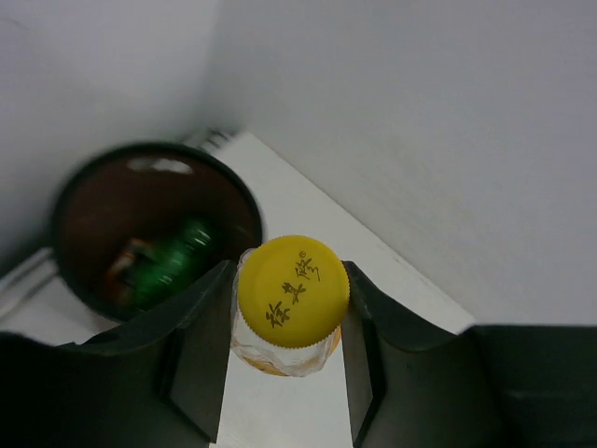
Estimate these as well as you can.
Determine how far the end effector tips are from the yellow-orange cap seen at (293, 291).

44 millimeters

